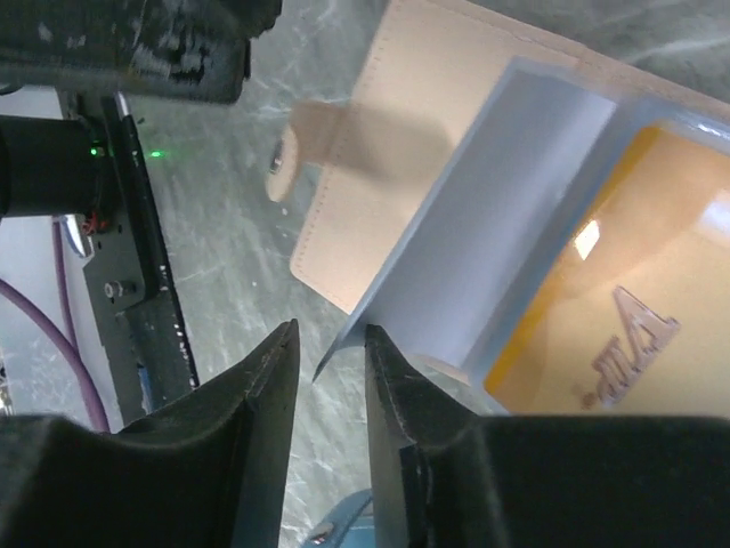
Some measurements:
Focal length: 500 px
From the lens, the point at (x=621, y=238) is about 12.6 cm away.
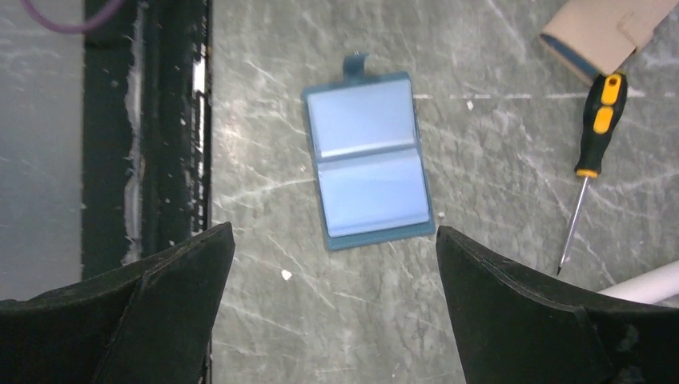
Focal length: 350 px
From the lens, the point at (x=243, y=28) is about 34.5 cm away.
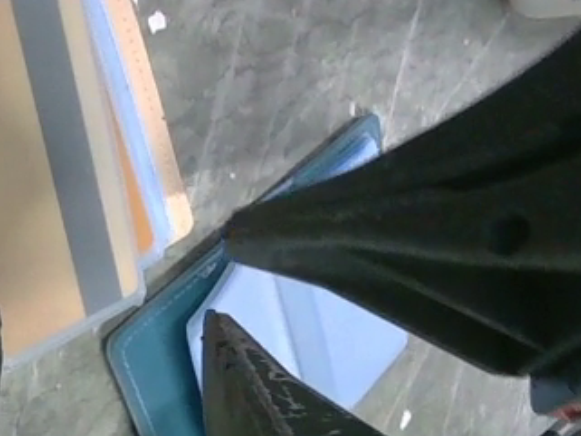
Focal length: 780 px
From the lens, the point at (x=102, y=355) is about 23.0 cm away.
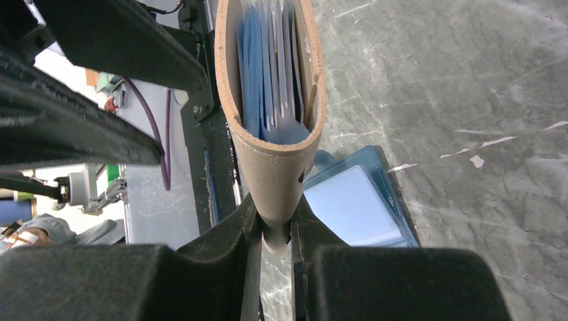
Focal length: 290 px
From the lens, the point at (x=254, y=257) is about 9.3 cm away.
